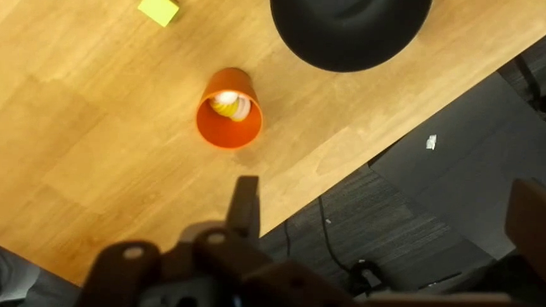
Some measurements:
1. From the camera, how far is the tapered orange cup seen at 229,134 in mm? A rough figure will do. Return JSON.
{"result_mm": 563}
2. For this image, determine the depth of the spot at pixel 280,195. [mm] A rough figure will do. Return JSON.
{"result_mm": 703}
3. Could you figure out which of the spot at pixel 169,32 and the spot at pixel 271,144 is farther away? Return JSON.
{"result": "spot at pixel 271,144"}
